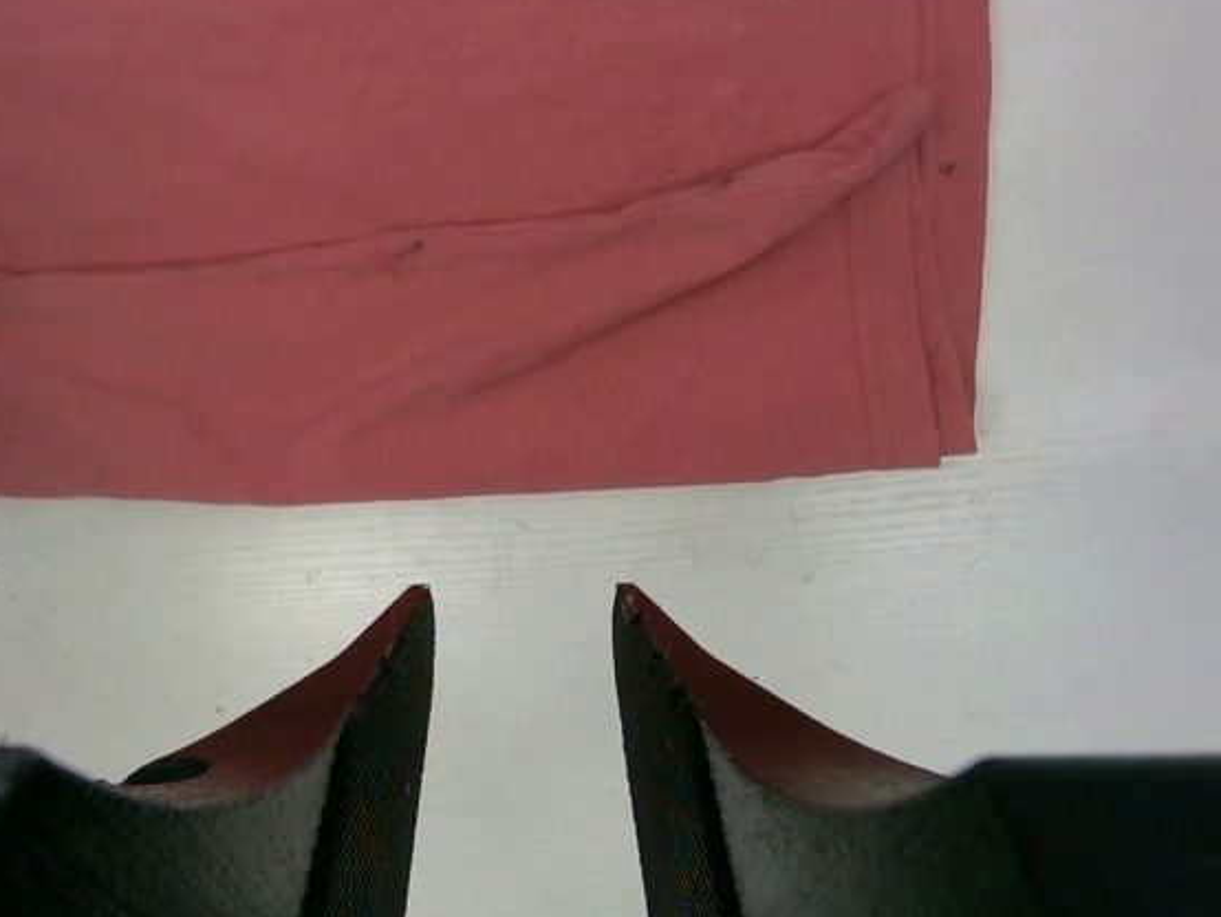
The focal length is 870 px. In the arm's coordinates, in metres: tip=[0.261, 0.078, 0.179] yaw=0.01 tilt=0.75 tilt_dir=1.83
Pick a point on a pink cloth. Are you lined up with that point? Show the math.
Pink cloth: pixel (223, 221)
Spot straight below the gripper: (636, 457)
Offset right in the image ≈ -0.156 m
Offset up in the image ≈ 0.087 m
Image right, in the arm's axes = (cos(yaw), sin(yaw)) = (cos(0.01), sin(0.01)) = (1.000, 0.010)
Image up, in the arm's axes = (-sin(yaw), cos(yaw)) = (-0.010, 1.000)
Move = offset right × image right + offset up × image up = -0.156 × (1.000, 0.010) + 0.087 × (-0.010, 1.000) = (-0.157, 0.085) m
Goal = tip + move = (0.261, 0.078) + (-0.157, 0.085) = (0.104, 0.163) m
Length of the move = √((-0.157)² + 0.085²) = 0.179 m
Lined up (within 0.02 m)? 0.179 ≥ 0.02, so no
